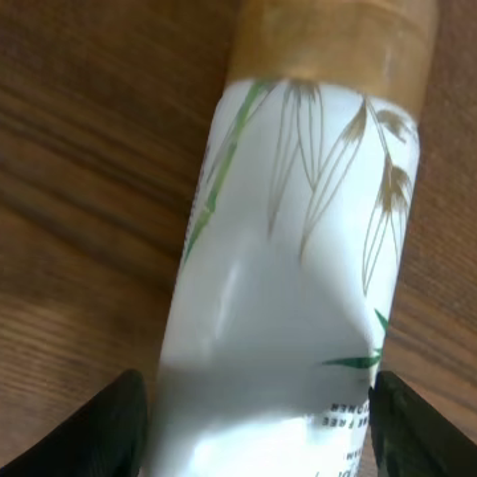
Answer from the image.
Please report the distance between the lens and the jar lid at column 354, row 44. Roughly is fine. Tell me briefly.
86 mm from the camera.
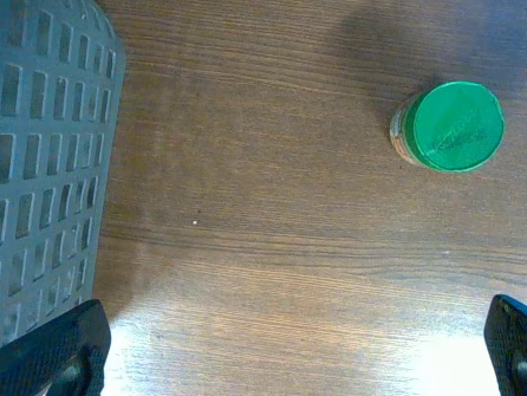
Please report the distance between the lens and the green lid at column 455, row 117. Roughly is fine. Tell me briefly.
276 mm from the camera.
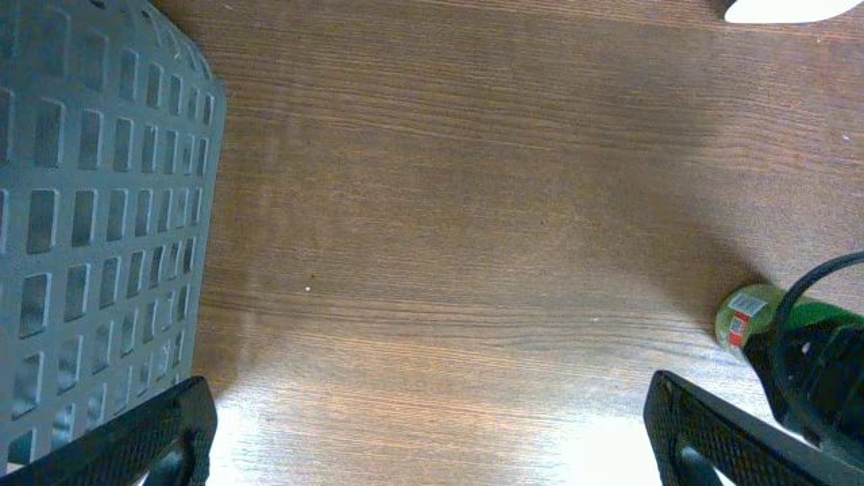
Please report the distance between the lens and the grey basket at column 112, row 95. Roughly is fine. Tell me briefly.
214 mm from the camera.
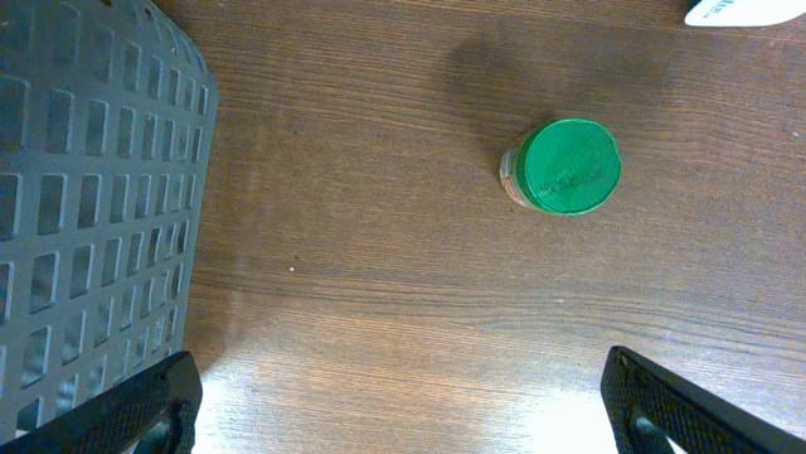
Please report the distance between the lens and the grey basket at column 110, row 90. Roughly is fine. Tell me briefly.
209 mm from the camera.
